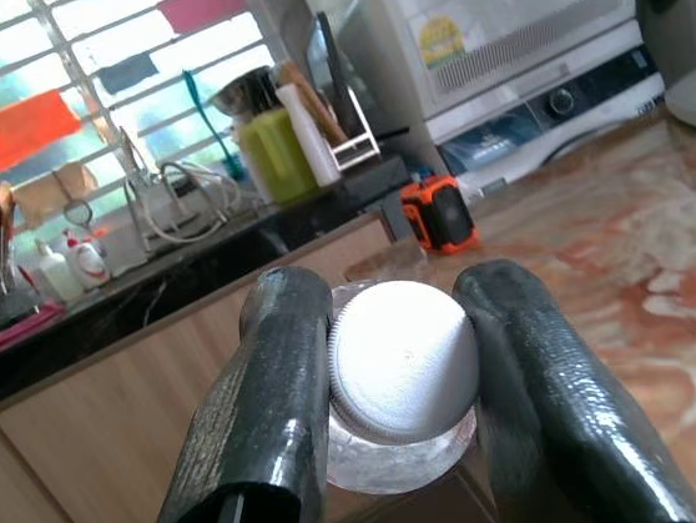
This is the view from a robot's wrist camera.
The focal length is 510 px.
lens-to-white cap at (403,363) distance - 86 mm
the spot at (333,247) observed depth - 1125 mm
viewer distance to the spot at (49,325) - 1101 mm
deeper of the spot at (650,342) and the spot at (139,167) - the spot at (139,167)
range to the spot at (237,376) - 67 mm
camera depth of the spot at (149,362) - 1102 mm
est. distance the white cap at (403,363) to the spot at (333,247) - 1041 mm
